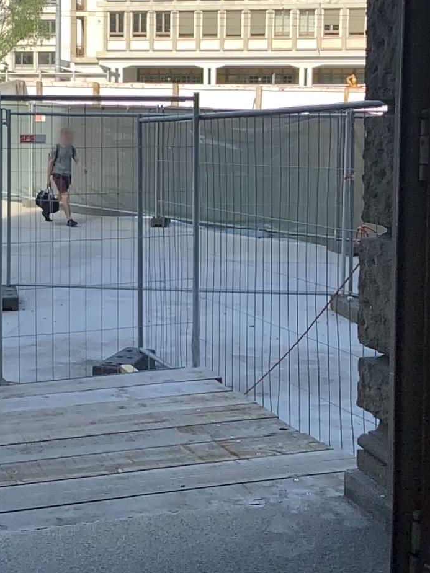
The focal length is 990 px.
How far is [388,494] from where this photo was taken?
367cm

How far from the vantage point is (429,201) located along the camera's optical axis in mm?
3237

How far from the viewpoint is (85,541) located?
12.3 ft

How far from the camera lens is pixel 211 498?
421 centimetres

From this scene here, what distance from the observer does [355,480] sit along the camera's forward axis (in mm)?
4314

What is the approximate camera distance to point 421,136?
3236 millimetres

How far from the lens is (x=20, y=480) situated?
4.35 metres

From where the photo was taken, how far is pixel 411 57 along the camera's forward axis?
3.26m

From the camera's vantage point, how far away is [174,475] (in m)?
4.48

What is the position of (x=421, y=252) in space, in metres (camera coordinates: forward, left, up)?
(3.31, -0.67, 0.11)
